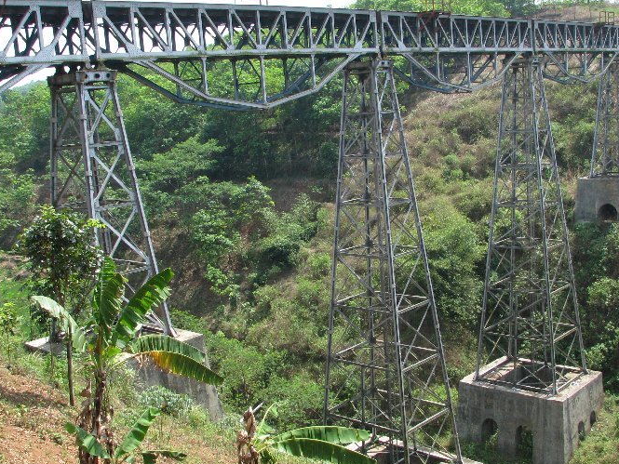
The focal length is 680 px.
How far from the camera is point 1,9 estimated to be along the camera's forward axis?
31.0 ft

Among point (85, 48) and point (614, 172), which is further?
point (614, 172)

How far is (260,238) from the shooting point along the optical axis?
96.4 feet

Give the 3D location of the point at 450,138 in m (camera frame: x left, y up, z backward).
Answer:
(-6.74, 4.47, -32.18)

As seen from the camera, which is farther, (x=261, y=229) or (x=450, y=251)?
(x=261, y=229)

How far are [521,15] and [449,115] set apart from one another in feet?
47.3

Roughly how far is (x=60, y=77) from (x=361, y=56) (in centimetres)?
618

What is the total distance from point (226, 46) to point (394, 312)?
19.3ft

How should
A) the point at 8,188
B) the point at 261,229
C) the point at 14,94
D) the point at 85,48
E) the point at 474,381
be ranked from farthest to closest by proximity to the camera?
the point at 14,94
the point at 8,188
the point at 261,229
the point at 474,381
the point at 85,48

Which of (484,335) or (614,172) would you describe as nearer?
(484,335)

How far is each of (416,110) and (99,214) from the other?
1105 inches

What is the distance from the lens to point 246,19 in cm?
1308

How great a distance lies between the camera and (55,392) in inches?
417

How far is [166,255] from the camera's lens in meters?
30.8

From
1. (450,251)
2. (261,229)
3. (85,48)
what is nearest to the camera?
(85,48)

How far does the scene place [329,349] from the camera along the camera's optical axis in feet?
46.2

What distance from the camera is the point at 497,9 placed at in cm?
3944

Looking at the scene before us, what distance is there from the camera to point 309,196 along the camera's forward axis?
3196 cm

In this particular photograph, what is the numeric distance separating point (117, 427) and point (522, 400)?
1108 centimetres

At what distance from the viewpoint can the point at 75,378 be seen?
12.0 m

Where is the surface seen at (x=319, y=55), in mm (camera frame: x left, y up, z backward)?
(-202, 3459, -13313)

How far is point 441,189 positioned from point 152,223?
1367 cm

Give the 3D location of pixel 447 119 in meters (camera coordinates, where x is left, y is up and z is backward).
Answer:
(-6.89, 5.63, -33.80)
